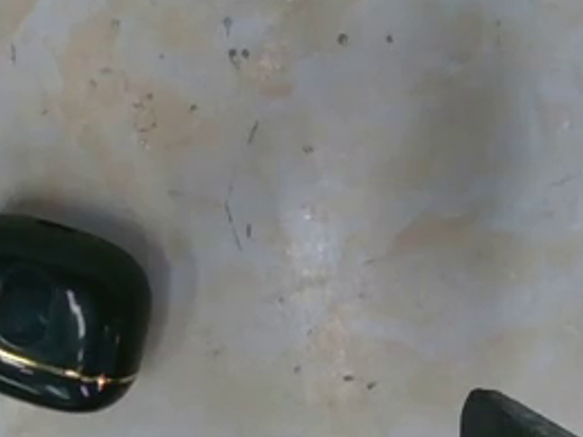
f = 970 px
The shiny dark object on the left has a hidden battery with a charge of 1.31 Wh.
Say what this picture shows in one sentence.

It shows a shiny dark case-like object, partly cut off by the left edge, on a marked, marbled grey and tan surface.

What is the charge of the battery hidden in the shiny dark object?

The battery's charge is 1.31 Wh.

More than 15 inches between the camera and the point at (404, 386)?

no

Where along the depth axis is the point at (61, 330), counting from the camera? Roughly is fine.

9 inches

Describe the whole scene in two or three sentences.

A glossy, dark, rounded object with a gold-coloured line across it sits at the left edge of a pale, mottled surface. The surface has grey and tan patches and is dotted with small dark specks and scratches. Part of a dark shape shows in the bottom right corner, and it is probably the gripper.

Need depth of the point at (274, 119) from the camera. Roughly is fine.

9 inches

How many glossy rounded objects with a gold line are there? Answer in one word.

One

What's the depth of the glossy black pebble-shaped charging case located at (41, 310) in this frame? Roughly is fine.

9 inches

